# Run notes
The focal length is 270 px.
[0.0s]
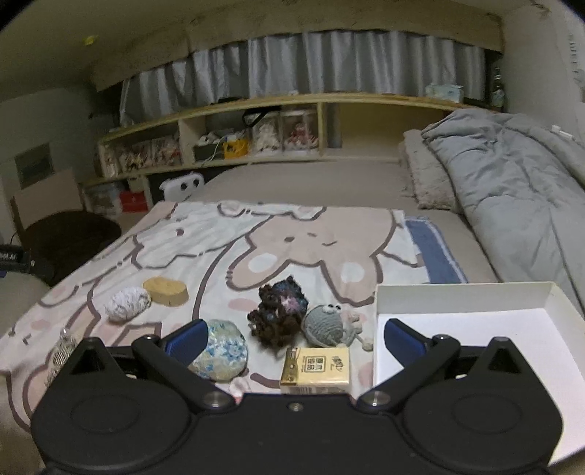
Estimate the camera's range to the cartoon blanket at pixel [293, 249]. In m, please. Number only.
0.538
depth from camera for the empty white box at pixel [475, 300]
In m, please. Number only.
0.330
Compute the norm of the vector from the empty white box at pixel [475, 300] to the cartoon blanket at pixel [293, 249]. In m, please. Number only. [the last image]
0.348
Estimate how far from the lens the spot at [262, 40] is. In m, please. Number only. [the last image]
1.139
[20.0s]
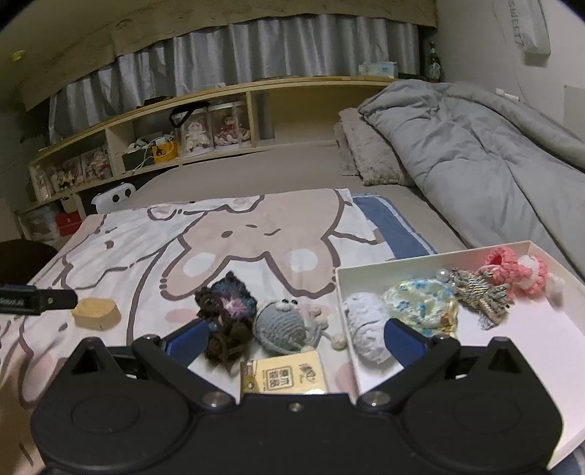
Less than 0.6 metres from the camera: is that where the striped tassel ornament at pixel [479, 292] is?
yes
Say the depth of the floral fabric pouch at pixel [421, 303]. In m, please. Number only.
0.265
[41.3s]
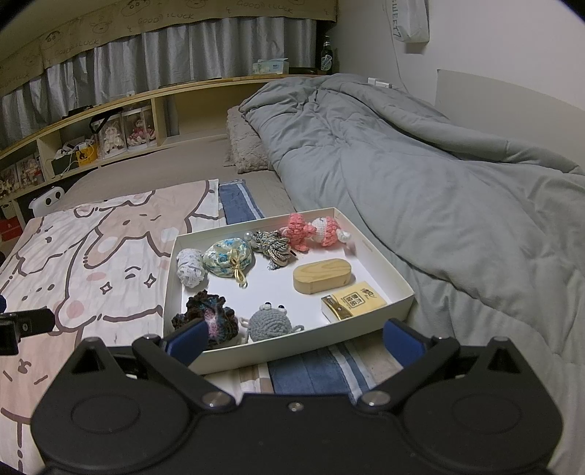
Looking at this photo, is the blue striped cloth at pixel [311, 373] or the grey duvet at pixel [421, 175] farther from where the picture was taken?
grey duvet
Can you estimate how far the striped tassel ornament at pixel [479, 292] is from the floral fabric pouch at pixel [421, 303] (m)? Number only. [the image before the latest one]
0.076
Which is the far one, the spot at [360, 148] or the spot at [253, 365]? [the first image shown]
spot at [360, 148]
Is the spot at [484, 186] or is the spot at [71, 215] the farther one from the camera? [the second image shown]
spot at [71, 215]
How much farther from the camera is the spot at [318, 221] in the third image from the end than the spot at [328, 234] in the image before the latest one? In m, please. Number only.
0.186
